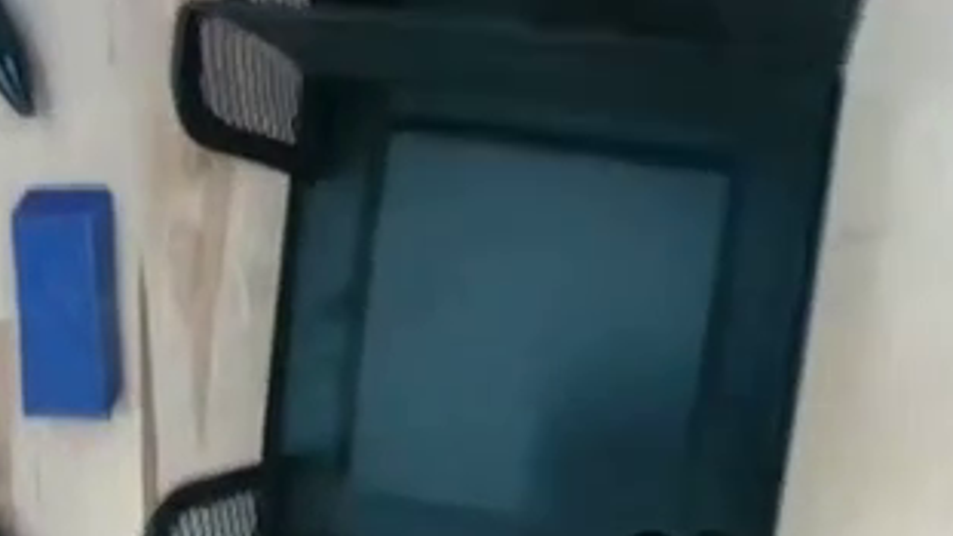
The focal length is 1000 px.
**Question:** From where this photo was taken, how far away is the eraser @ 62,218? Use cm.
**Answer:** 21.0 centimeters

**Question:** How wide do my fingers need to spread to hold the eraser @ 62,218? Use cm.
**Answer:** 2.2 centimeters

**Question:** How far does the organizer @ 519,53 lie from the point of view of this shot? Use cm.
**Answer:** 17.0 centimeters

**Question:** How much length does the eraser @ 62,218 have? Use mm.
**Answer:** 50 millimeters

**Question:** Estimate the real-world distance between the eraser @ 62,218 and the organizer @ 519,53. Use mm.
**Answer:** 110 millimeters

